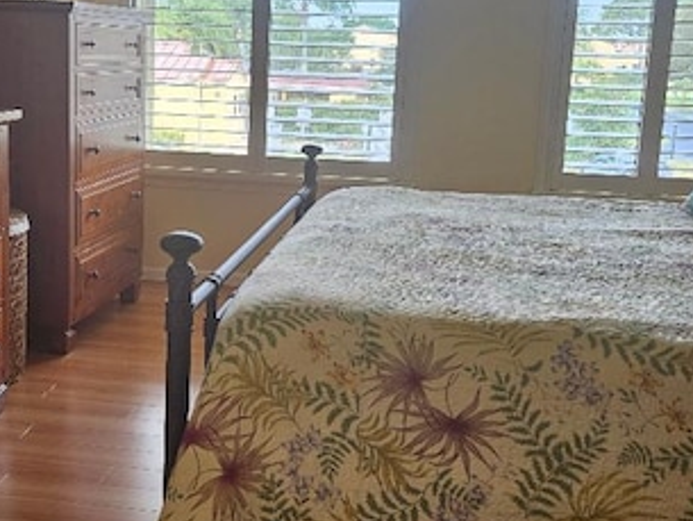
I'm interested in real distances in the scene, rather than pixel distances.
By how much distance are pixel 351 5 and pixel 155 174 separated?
1395 mm

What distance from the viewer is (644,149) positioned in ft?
16.0

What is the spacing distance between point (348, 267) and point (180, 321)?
0.48m

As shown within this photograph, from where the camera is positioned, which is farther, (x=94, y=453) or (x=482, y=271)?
(x=94, y=453)

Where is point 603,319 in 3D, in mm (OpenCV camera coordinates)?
(538, 123, 2045)

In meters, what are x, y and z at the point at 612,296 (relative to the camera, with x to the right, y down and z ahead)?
(0.62, 0.08, 2.27)

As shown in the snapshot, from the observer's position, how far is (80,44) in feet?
12.5

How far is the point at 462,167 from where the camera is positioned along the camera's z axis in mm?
5029

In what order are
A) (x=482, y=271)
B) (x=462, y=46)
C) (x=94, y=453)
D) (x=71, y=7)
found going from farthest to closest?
1. (x=462, y=46)
2. (x=71, y=7)
3. (x=94, y=453)
4. (x=482, y=271)

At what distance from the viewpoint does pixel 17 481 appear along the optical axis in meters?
2.82

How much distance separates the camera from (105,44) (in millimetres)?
4084

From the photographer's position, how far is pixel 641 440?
6.32ft

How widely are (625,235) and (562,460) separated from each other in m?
1.28

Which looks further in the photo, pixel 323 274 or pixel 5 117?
pixel 5 117

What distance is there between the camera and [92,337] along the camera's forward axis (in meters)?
4.19

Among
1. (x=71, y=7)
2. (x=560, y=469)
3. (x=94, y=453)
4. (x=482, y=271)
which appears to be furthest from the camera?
(x=71, y=7)

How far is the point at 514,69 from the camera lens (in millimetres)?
4897

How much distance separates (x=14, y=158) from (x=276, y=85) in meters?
1.63

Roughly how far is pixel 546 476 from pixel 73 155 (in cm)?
258

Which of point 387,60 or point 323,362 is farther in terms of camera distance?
point 387,60

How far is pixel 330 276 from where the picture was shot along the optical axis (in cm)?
227

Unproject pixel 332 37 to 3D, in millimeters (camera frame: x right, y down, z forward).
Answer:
(-76, -1168, 4911)

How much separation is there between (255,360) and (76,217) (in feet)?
7.15
